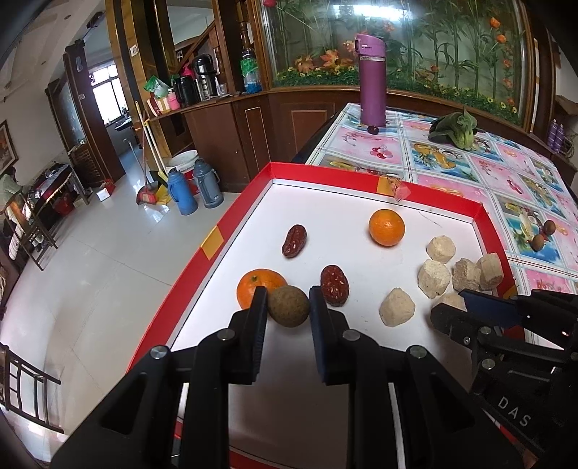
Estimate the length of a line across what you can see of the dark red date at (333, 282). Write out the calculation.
Physical span ≈ 3.0 cm
Edge pixels: (328, 265), (341, 306)
Apparent span = √((341 − 328)² + (306 − 265)²) = 43 px
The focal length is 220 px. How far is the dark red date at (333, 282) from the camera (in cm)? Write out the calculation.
Distance from the camera = focal length × physical span ÷ apparent span = 220 × 3.0 ÷ 43 = 15.3 cm
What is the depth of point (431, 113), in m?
0.919
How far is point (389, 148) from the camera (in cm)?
34.6
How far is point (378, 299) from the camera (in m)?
0.148
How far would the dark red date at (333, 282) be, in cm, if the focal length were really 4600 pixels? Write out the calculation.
Distance from the camera = focal length × physical span ÷ apparent span = 4600 × 3.0 ÷ 43 = 320.9 cm
